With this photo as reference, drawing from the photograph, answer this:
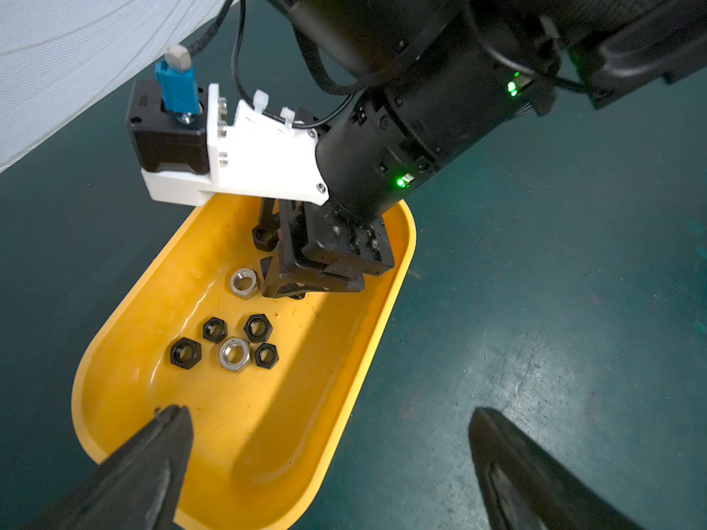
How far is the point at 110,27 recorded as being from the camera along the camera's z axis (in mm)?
305

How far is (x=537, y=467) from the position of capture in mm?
73

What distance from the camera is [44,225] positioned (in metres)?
0.26

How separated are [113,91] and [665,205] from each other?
657 millimetres

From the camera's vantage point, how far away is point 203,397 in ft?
0.75

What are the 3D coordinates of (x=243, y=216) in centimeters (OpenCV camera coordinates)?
(-10.5, -4.3, 27.0)

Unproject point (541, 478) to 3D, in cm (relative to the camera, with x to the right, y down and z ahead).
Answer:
(4.2, 4.5, 7.1)

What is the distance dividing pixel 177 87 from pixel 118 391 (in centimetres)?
19.5

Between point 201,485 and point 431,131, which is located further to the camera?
point 201,485

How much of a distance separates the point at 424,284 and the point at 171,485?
243mm

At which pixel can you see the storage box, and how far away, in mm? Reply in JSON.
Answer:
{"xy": [278, 436], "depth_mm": 226}

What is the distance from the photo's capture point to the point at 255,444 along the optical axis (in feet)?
0.73

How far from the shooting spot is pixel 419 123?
5.12 inches

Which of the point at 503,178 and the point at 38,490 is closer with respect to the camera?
the point at 38,490

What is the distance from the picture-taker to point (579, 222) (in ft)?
1.11

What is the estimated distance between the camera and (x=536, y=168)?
1.183 ft

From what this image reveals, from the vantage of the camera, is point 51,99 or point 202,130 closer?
point 202,130

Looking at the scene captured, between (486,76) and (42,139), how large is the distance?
1.443 feet
